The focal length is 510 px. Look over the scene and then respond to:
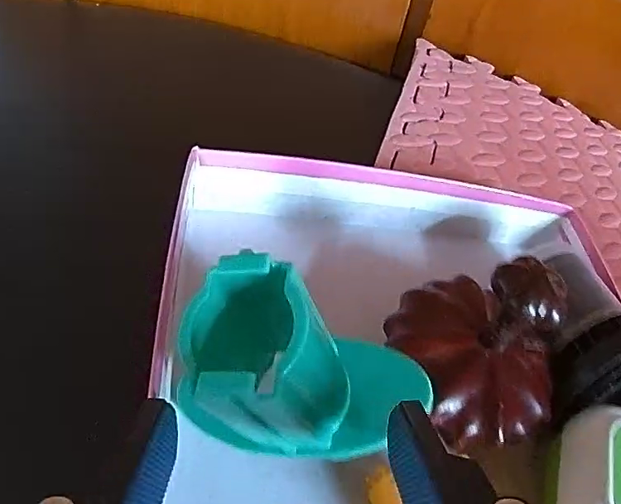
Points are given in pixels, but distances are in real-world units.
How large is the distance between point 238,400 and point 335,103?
0.963 ft

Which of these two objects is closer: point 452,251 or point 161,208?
point 452,251

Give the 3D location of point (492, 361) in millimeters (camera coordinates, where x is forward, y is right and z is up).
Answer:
(149, 57, -33)

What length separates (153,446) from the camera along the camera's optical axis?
0.094m

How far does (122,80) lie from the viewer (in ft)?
1.164

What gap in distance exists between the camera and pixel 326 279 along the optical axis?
20.2cm

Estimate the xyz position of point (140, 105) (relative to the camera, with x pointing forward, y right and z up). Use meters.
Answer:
(0.333, -0.118, 0.104)

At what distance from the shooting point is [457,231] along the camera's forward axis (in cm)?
22.9

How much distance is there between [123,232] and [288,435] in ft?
0.543

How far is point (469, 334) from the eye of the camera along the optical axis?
6.07 inches

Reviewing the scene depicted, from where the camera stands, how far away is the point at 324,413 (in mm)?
121

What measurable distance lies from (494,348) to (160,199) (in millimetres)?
191

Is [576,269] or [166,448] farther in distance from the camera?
[576,269]

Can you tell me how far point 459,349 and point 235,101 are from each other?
26.3 cm

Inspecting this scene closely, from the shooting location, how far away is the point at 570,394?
150 mm

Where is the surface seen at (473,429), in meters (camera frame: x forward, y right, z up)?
(0.138, 0.048, -0.052)

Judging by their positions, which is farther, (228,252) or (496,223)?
(496,223)

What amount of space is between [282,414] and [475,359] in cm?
6.5

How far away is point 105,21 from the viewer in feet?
1.424

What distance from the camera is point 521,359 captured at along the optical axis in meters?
0.152

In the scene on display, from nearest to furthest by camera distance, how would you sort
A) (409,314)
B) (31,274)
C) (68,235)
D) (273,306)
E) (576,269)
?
(273,306) → (409,314) → (576,269) → (31,274) → (68,235)

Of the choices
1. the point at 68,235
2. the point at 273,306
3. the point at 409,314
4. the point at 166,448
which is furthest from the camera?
the point at 68,235
